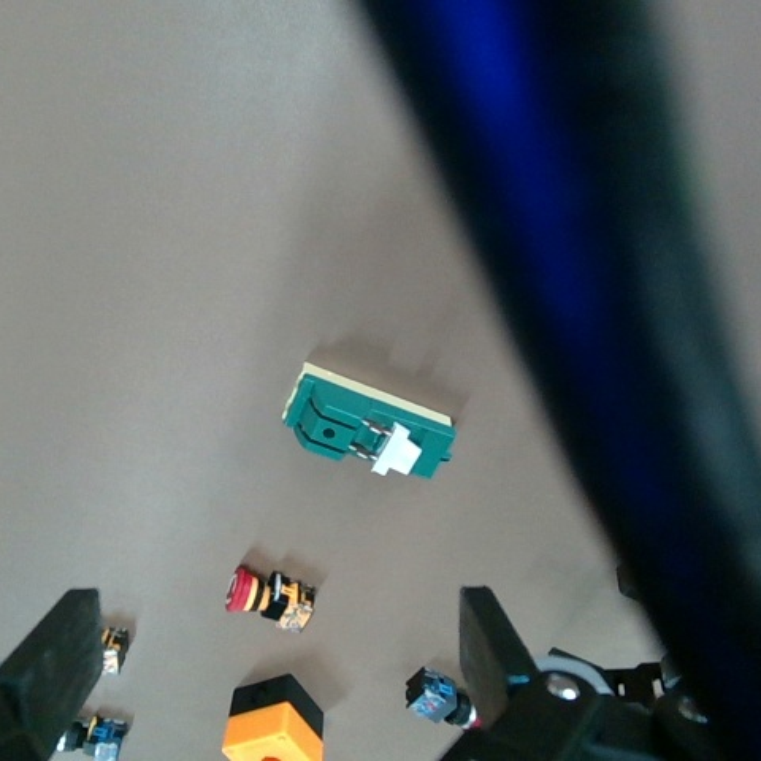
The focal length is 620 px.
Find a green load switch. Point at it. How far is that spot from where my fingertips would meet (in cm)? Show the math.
Where the fingertips would meet: at (280, 606), depth ≈ 16.4 cm
Green load switch: at (343, 419), depth ≈ 41.4 cm
Forward = object depth − fingertip depth = 41.4 − 16.4 = 25.0 cm
Right of the fingertips ≈ 2.6 cm
Down from the fingertips ≈ -3.5 cm
Distance = √(forward² + right² + down²) = √(25.0² + 2.6² + (-3.5)²) = 25.4 cm
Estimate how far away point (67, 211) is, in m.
0.403
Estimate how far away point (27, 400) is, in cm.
47.6
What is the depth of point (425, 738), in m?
0.668
